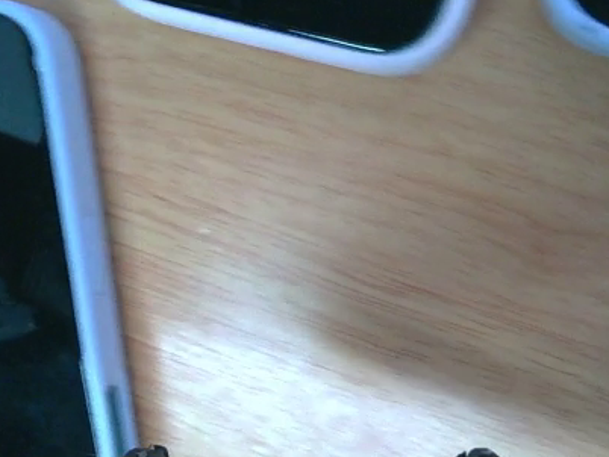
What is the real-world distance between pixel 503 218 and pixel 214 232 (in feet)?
0.204

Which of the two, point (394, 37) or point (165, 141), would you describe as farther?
point (165, 141)

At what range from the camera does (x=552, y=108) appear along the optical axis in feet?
0.371

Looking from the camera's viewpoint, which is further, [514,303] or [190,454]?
[190,454]

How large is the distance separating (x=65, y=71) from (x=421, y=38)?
0.253 ft

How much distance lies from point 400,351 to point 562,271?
0.120ft

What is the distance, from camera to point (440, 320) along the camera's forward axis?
12.3cm

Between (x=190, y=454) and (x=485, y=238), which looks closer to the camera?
(x=485, y=238)

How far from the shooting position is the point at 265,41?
115 millimetres

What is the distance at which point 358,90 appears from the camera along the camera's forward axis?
123 millimetres

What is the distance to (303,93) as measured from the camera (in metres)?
0.126

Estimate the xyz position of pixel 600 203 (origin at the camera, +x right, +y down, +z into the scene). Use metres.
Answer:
(0.056, -0.005, 0.112)

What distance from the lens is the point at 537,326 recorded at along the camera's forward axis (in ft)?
0.387

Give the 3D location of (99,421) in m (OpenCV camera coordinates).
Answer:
(-0.049, 0.046, 0.138)

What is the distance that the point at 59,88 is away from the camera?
0.429 feet

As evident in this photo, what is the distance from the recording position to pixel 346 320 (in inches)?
5.07

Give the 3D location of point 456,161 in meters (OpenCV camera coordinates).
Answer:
(0.030, -0.013, 0.119)

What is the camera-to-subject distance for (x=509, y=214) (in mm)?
117

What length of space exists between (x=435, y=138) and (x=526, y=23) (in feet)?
0.086

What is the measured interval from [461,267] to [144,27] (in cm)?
8.6

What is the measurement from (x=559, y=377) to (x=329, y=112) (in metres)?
0.071
